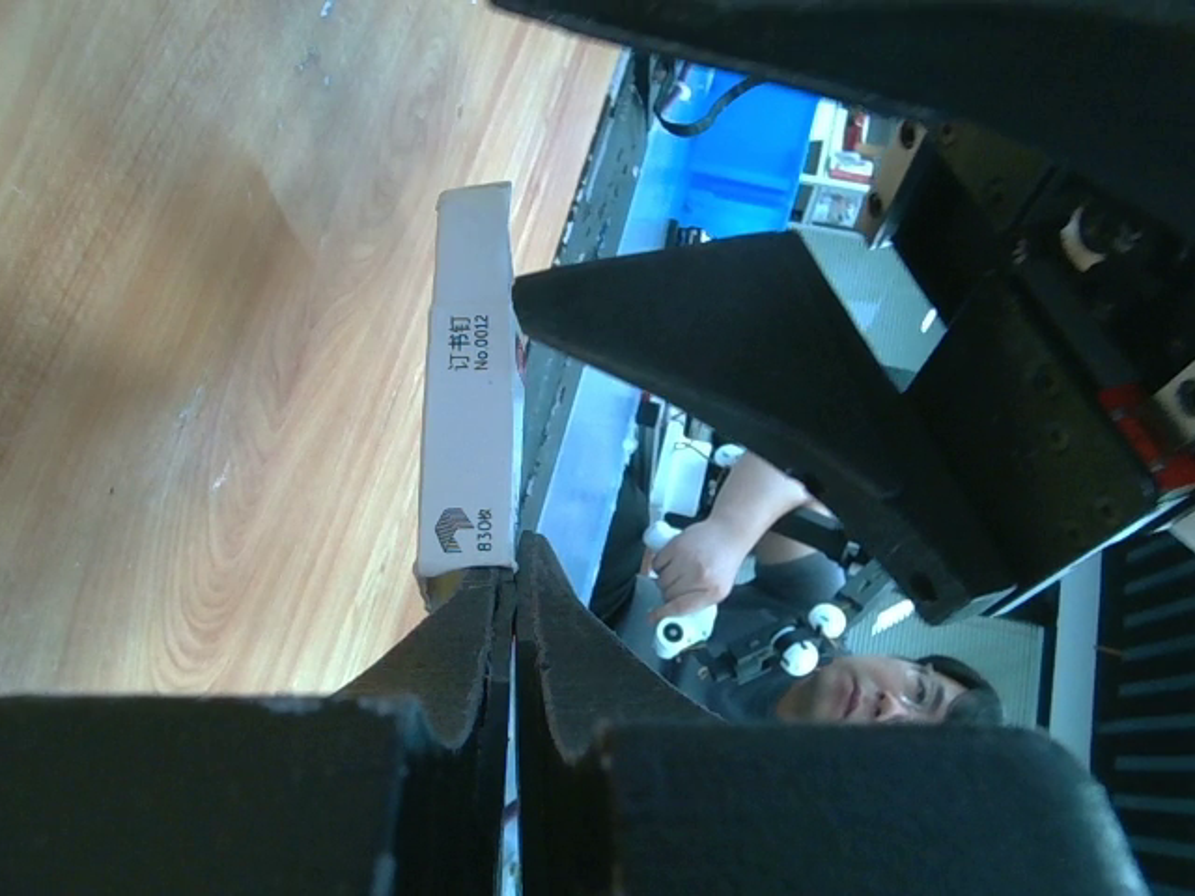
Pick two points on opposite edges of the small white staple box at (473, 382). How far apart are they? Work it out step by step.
Real size ≈ 1.6 cm
Opposite edges: (426, 380), (522, 385)
Size in the image = √((522 - 426)² + (385 - 380)²) = 96 px
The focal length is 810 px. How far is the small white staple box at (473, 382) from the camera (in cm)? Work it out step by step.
Depth = focal length · real size / size in the image = 810 · 1.6 / 96 = 13.5 cm
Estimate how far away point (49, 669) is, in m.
0.118
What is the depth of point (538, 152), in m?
0.307
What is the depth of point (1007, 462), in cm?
15.4
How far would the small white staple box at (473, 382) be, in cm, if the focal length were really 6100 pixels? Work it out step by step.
Depth = focal length · real size / size in the image = 6100 · 1.6 / 96 = 101.7 cm
